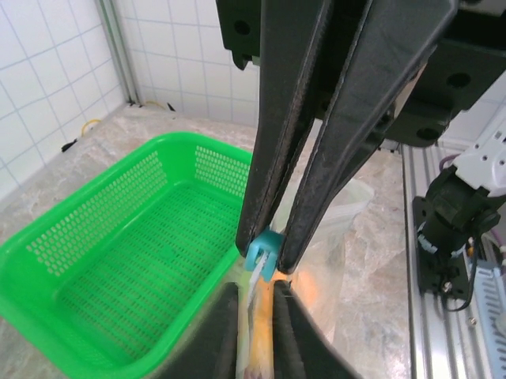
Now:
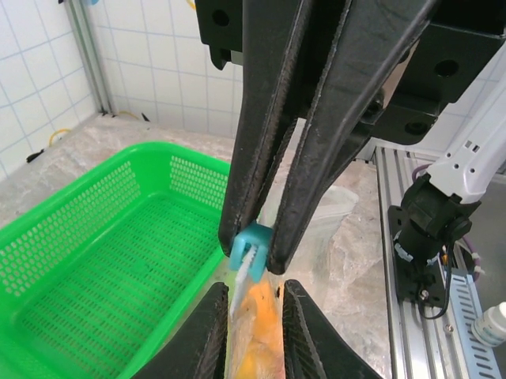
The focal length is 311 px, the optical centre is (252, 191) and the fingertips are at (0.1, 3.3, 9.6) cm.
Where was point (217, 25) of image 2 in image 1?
[239, 34]
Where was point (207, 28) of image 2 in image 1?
[229, 35]
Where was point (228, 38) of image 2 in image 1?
[249, 45]
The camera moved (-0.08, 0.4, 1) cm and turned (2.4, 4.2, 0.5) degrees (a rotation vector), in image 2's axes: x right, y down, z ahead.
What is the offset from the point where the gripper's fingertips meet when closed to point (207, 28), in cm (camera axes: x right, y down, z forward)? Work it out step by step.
Match in image 1: (229, 35)
Lens distortion: small
Corrected for the turn = (229, 35) rotated by (-2.4, -4.2, -0.5) degrees = (205, 50)
Disparity in y = 50 − 28 = 22 px
Pixels from centre = 50 − 191 = -141 px
Depth = (focal length × move down − pixels from centre × move ahead) ÷ disparity = (311 × 0.4 − (-141) × 1) ÷ 22 = (124.4 − (-141)) ÷ 22 = 265.4 ÷ 22 = 12.1 cm
Right of the camera = (x − centre x) × depth ÷ focal length = (207 − 252) × 12.1 ÷ 311 = -1.8 cm
Down from the camera = (y − centre y) × depth ÷ focal length = (28 − 191) × 12.1 ÷ 311 = -6.3 cm
Offset = (right, down, depth) − fingertips = (-1.8, -6.3, 12.1) − (0.1, 3.3, 9.6) = (-1.9, -9.6, 2.5) cm
If I closed now, would that point be between the fingertips? no
